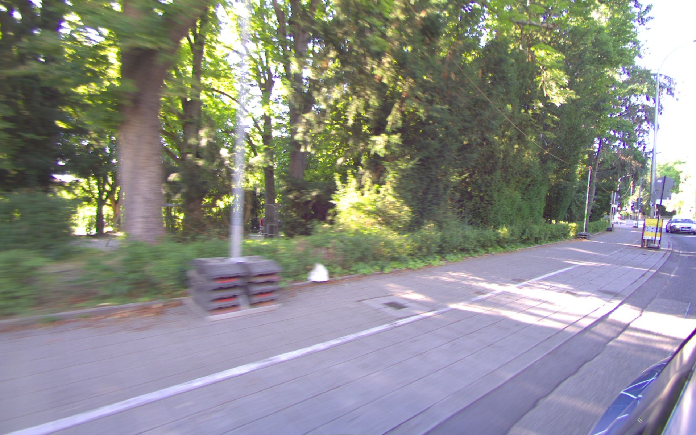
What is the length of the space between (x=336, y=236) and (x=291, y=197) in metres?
4.58

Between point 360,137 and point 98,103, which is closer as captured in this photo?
point 98,103

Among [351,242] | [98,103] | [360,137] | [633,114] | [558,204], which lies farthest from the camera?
[633,114]

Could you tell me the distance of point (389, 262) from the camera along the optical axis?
24.5 feet

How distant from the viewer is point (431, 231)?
831 cm

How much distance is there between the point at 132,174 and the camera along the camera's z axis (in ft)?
18.9

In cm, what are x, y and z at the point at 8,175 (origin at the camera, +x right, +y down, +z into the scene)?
(-889, -96, 955)

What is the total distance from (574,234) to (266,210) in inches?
596

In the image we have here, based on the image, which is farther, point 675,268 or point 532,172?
point 532,172

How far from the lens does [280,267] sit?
20.3ft

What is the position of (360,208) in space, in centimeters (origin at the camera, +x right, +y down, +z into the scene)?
(41, -10, 860)

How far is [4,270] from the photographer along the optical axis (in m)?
3.69

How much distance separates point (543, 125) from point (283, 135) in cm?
1096

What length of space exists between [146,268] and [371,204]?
511 cm

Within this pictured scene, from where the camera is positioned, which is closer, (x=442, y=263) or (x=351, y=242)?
(x=351, y=242)

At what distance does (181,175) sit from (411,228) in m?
6.01

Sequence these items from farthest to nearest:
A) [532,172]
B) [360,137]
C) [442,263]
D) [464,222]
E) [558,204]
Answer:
1. [558,204]
2. [532,172]
3. [464,222]
4. [360,137]
5. [442,263]

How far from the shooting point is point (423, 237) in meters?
8.32

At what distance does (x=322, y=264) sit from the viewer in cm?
626

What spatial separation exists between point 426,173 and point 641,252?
9438mm

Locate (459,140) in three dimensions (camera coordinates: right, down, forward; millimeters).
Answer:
(3047, -1842, 9448)

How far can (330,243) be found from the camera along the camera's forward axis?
7060mm

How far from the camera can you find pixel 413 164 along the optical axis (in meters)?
7.93
